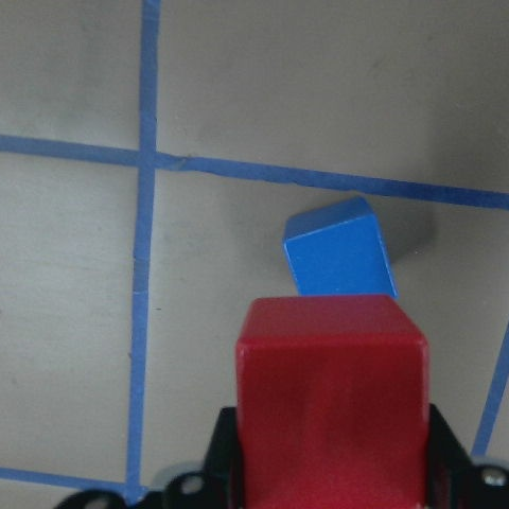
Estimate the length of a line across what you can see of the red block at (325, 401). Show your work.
Actual size ≈ 4.9 cm
Endpoints: (239, 401), (427, 401)
Size in pixels = 427 - 239 = 188 px
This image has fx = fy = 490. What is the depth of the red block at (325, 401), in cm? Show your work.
Distance from the camera = focal length · actual size / size in pixels = 490 · 4.9 / 188 = 12.8 cm
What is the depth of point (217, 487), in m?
0.111
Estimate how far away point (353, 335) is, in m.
0.130
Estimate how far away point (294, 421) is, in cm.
12.8
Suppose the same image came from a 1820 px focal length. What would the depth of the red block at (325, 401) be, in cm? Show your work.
Distance from the camera = focal length · actual size / size in pixels = 1820 · 4.9 / 188 = 47.4 cm
